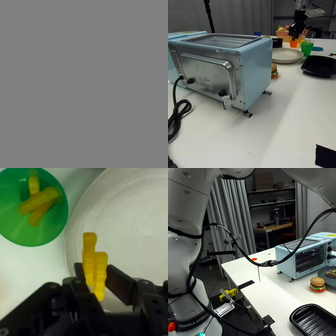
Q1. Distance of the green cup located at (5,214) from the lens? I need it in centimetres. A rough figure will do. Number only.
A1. 17

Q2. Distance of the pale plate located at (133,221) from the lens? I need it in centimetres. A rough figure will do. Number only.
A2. 25

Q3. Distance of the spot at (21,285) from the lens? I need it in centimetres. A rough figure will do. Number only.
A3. 29

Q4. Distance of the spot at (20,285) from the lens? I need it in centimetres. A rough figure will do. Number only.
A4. 29

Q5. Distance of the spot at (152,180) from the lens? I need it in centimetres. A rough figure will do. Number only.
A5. 23

